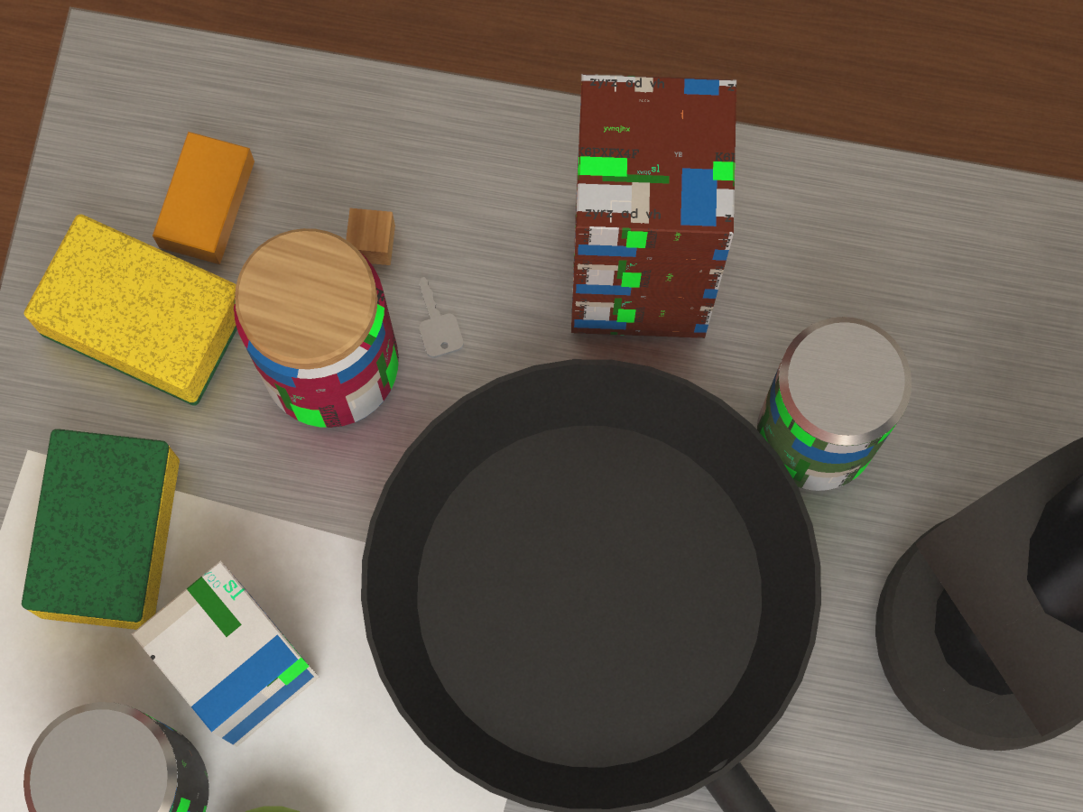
sensor-to-jar located at column 317, row 327 distance	1.058 m
sensor-to-box located at column 203, row 198 distance	1.191 m
sensor-to-sponge located at column 135, row 309 distance	1.158 m
